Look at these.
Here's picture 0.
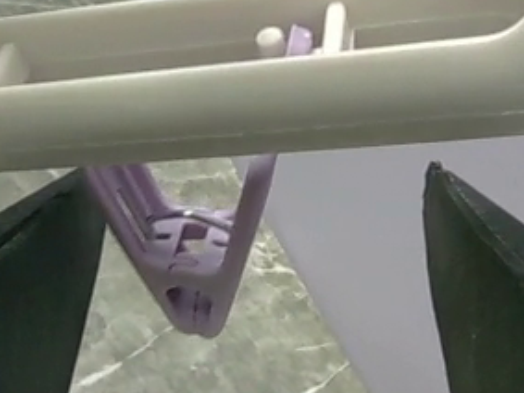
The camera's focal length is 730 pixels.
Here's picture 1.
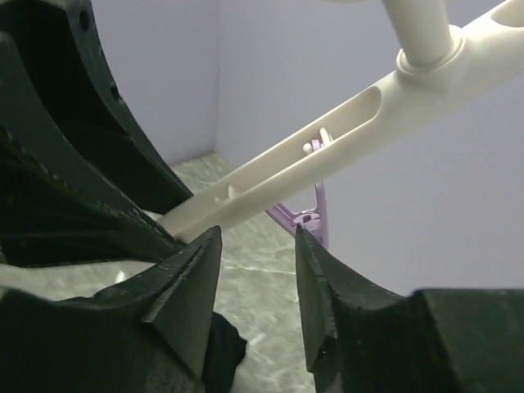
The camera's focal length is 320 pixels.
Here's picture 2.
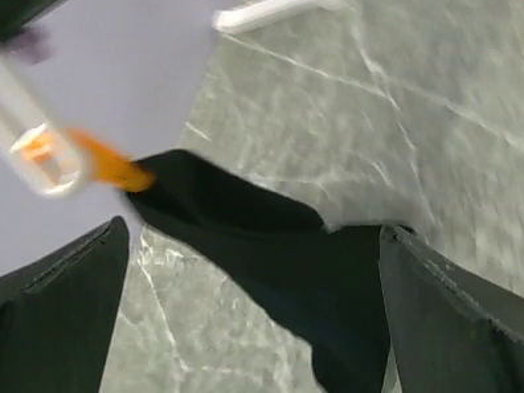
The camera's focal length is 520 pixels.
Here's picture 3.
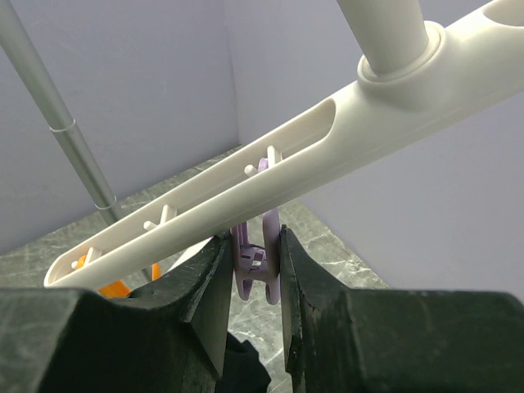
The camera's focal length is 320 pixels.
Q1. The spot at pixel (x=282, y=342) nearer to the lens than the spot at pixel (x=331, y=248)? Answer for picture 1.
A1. yes

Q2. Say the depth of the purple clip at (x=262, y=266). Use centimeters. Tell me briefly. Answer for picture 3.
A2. About 14.0 cm.

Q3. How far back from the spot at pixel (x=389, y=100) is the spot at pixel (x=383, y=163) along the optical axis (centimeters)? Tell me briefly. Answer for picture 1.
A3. Around 33.6 cm deeper.

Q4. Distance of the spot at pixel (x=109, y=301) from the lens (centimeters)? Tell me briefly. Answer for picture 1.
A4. About 6.5 cm.

